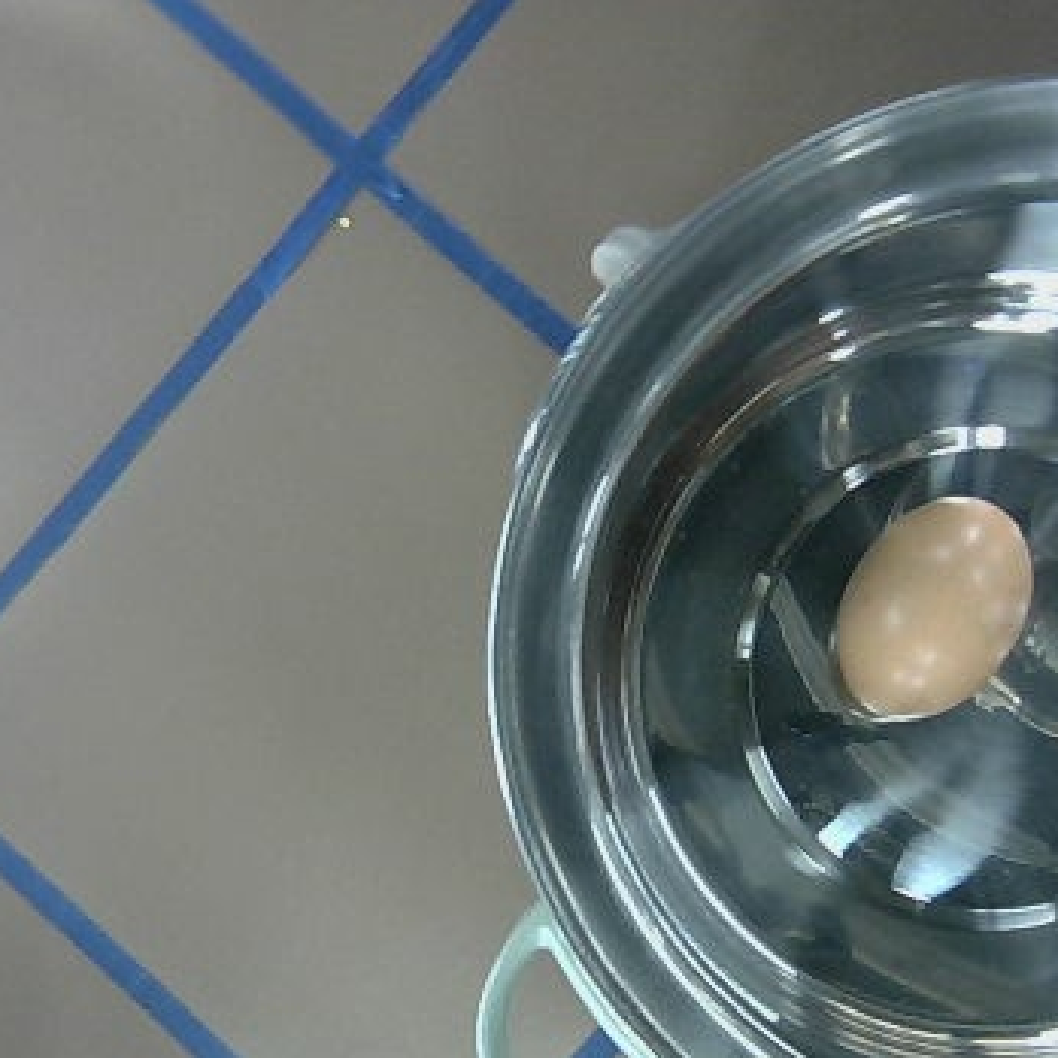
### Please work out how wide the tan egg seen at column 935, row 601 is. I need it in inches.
1.7 inches

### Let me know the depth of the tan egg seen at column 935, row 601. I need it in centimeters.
34.4 centimeters

